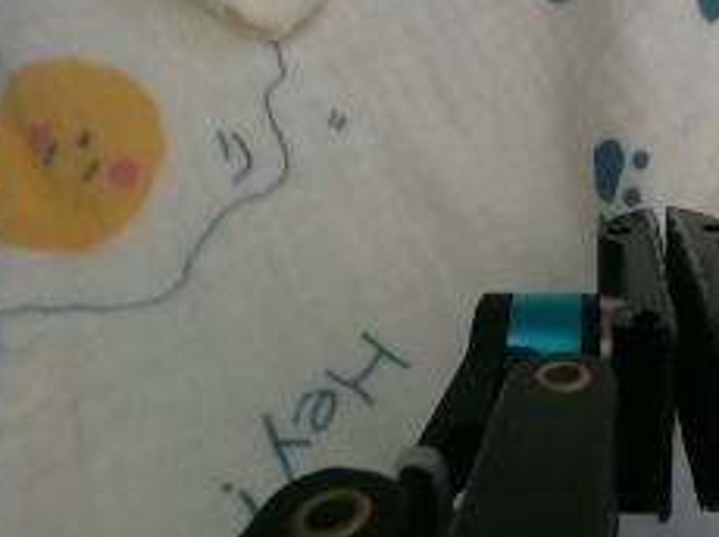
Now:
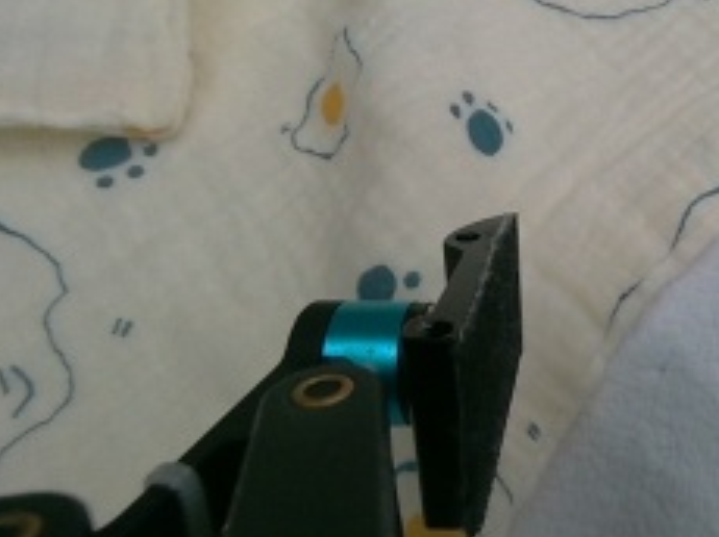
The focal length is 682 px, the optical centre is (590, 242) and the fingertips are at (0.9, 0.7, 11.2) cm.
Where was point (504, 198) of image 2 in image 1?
out of view
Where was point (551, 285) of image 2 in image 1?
out of view
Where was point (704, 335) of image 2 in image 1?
out of view
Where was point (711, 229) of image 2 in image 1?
out of view
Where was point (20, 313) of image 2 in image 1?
[242, 84]
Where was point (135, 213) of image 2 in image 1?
[354, 14]
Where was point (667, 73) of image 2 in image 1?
out of view
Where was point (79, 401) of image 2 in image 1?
[293, 181]
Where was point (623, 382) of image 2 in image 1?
out of view
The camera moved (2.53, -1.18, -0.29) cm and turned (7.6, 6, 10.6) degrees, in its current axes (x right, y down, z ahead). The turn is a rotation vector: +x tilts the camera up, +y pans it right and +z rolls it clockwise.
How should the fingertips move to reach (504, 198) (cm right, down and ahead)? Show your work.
Match in image 1: out of view, so can't triangulate
Estimated depth ≈ 14.8 cm
Right of the camera = (x − centre x) × depth ÷ focal length = (504 − 590) × 14.8 ÷ 682 = -1.9 cm
Down from the camera = (y − centre y) × depth ÷ focal length = (198 − 242) × 14.8 ÷ 682 = -1.0 cm
From the fingertips = (right, down, depth) − fingertips = (-1.9, -1.0, 14.8) − (0.9, 0.7, 11.2) = (-2.8, -1.7, 3.6) cm
Between the fingers? no
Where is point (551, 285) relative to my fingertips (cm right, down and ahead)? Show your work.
Match in image 1: out of view, so can't triangulate
Estimated depth ≈ 13.8 cm
Right of the camera = (x − centre x) × depth ÷ focal length = (551 − 590) × 13.8 ÷ 682 = -0.8 cm
Down from the camera = (y − centre y) × depth ÷ focal length = (285 − 242) × 13.8 ÷ 682 = 0.9 cm
From the fingertips = (right, down, depth) − fingertips = (-0.8, 0.9, 13.8) − (0.9, 0.7, 11.2) = (-1.7, 0.2, 2.6) cm
Between the fingers? no
